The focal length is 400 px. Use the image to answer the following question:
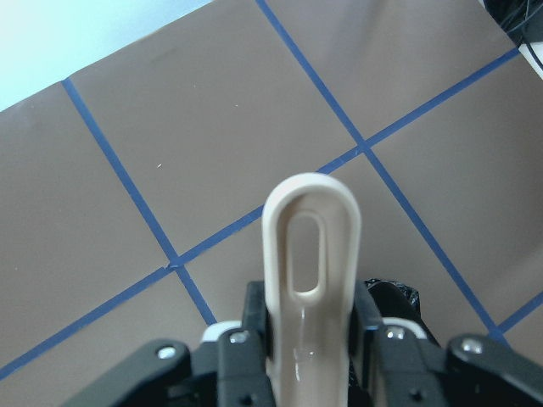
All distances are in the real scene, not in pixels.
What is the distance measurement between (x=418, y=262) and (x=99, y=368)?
1.092ft

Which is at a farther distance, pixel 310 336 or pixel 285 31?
pixel 285 31

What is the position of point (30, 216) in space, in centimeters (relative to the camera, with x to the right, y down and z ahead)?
(-25.0, 1.4, 39.9)

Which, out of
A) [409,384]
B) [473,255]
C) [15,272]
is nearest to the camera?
[409,384]

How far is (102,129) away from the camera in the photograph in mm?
423

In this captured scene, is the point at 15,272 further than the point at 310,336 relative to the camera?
Yes

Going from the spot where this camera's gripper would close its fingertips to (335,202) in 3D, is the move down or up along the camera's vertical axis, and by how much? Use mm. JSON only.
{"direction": "up", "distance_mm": 39}

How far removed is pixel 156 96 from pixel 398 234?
11.85 inches

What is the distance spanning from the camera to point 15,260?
39.0 cm

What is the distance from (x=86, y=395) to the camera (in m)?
0.086

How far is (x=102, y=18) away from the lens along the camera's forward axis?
0.448 meters

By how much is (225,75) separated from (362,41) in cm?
16.6

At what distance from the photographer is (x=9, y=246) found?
1.286 ft

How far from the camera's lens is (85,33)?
44.3cm

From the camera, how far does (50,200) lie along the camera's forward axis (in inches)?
15.90

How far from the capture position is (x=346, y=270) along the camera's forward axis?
14.2 cm

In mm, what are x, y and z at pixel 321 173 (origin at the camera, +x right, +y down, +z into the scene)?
(47, -32, 429)

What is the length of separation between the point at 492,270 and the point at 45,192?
18.60 inches

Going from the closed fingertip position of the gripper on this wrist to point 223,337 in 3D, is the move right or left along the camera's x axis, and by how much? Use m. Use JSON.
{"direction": "left", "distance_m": 0.026}

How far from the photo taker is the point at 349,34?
465mm

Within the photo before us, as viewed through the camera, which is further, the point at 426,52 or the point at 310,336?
the point at 426,52

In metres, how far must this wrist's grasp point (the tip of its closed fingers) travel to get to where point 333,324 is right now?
0.014

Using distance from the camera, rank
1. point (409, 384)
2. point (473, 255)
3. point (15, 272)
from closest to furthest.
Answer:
1. point (409, 384)
2. point (15, 272)
3. point (473, 255)

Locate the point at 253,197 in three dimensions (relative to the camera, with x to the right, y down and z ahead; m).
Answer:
(-0.027, -0.006, 0.419)

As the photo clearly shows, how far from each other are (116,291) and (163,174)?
4.97 inches

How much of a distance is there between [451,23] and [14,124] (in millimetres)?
509

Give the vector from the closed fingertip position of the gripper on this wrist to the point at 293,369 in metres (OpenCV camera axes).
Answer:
(-0.005, 0.030, 0.004)
